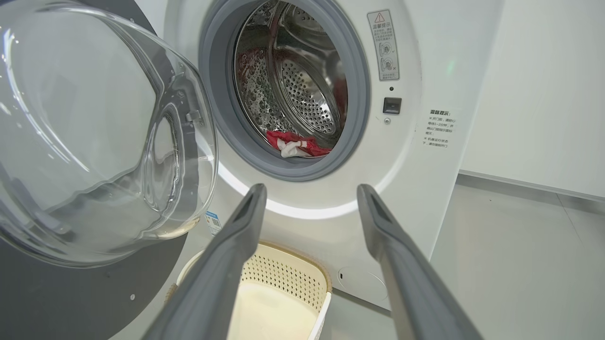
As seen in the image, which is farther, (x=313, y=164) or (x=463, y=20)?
(x=313, y=164)

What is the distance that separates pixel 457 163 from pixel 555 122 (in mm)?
656

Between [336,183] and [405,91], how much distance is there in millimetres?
171

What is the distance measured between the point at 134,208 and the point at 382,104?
304 millimetres

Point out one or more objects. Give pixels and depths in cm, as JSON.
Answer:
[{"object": "white wall", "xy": [533, 94], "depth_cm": 61.4}, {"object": "clothes", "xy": [295, 143], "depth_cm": 46.8}]

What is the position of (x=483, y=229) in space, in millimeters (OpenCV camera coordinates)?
(541, 125, 676)

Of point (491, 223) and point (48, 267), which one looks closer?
point (48, 267)

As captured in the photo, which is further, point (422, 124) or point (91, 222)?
point (422, 124)

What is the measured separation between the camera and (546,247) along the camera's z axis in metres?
0.592

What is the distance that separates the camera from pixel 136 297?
28.2cm

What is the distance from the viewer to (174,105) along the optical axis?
0.285 meters

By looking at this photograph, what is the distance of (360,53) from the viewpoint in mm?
276

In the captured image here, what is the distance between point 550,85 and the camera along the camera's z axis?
585mm

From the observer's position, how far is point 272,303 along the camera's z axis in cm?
51.6

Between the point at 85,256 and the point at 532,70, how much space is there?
0.988 metres

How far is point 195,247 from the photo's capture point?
68.4 centimetres

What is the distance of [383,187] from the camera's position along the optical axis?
1.103ft

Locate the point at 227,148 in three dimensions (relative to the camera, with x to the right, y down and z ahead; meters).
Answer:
(-0.156, -0.080, 0.479)
